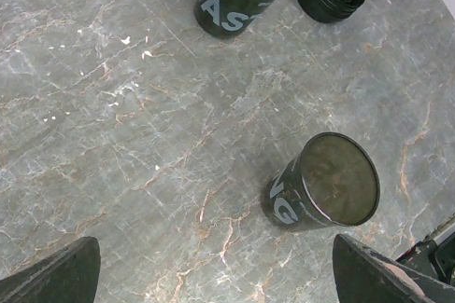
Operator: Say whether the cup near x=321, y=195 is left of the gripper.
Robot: no
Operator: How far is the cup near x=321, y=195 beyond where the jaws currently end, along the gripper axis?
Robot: Looks like 13.5 centimetres.
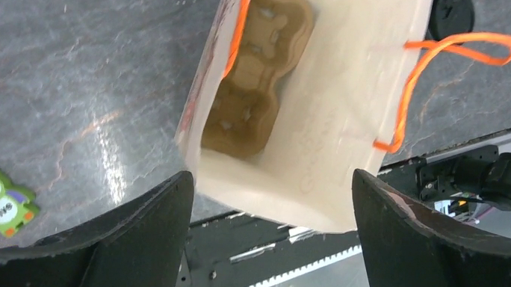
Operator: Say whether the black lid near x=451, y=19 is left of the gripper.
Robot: no
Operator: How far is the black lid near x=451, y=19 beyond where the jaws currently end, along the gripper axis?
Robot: Looks like 32.6 centimetres.
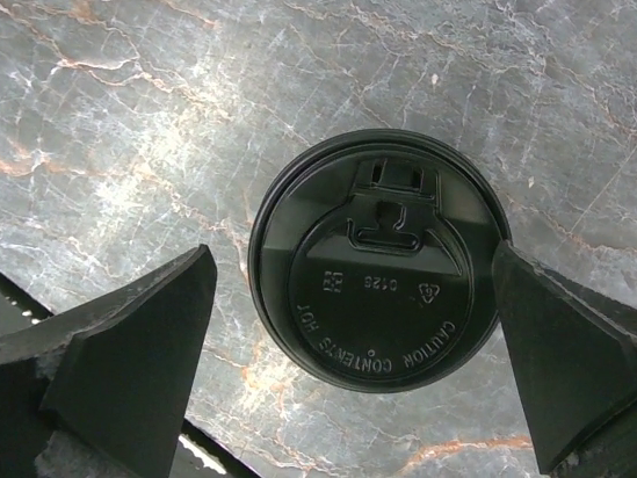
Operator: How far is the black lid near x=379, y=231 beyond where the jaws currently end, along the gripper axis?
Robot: Looks like 0.9 centimetres.
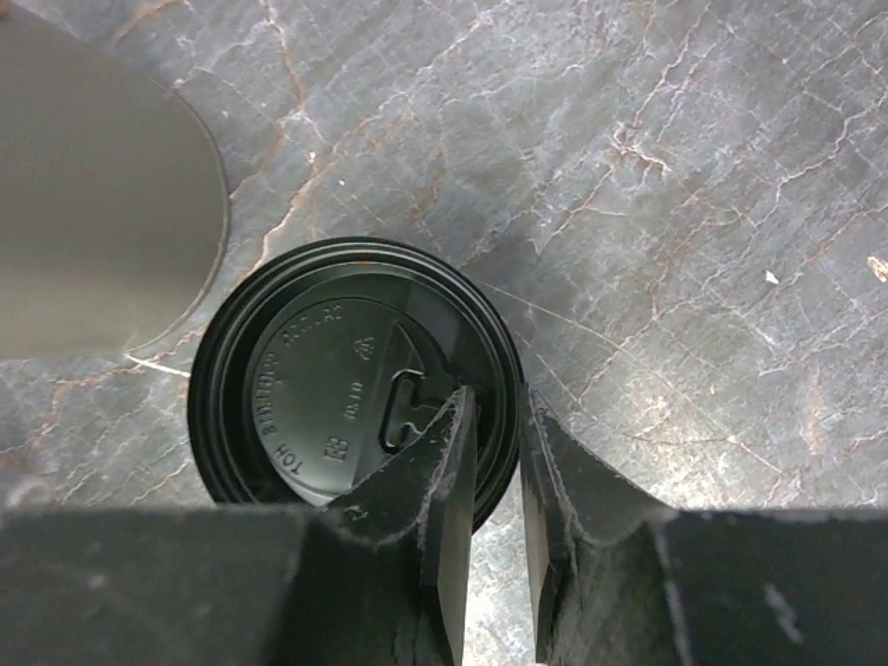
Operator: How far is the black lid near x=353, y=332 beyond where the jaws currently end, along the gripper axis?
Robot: Looks like 2.4 centimetres.
